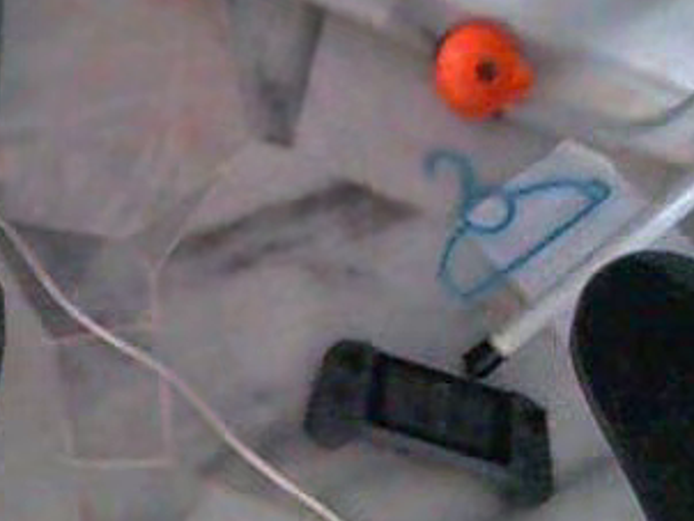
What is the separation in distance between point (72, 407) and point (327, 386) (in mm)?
209

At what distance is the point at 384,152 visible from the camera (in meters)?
0.94

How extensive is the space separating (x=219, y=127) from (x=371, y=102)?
0.543ft

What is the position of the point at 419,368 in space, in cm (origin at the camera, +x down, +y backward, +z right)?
(9.2, -81.5, 5.9)

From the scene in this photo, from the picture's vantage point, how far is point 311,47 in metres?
0.97

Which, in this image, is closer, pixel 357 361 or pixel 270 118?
pixel 357 361

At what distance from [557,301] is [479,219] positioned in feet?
0.47

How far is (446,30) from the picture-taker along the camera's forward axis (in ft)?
3.24

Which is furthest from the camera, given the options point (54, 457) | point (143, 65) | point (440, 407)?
point (143, 65)

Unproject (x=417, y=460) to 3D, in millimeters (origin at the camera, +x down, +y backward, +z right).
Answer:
(169, -810, 57)

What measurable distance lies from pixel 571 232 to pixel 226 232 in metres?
0.35

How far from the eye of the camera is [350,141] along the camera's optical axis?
3.060 ft

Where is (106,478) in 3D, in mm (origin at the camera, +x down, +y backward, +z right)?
(173, -726, -190)

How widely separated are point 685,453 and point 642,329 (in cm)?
1.3

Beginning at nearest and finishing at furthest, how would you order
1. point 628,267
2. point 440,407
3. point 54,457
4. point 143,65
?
point 628,267 → point 54,457 → point 440,407 → point 143,65

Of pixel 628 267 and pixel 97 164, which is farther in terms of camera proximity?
pixel 97 164

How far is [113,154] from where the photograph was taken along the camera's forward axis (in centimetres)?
84.7

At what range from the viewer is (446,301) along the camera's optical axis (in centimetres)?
88.7

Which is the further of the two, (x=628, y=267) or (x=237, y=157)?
(x=237, y=157)

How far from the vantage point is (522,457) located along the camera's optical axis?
2.625 ft

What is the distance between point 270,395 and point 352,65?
0.37 metres

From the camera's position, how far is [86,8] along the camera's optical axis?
90.3cm

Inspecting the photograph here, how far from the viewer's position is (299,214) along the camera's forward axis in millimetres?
881
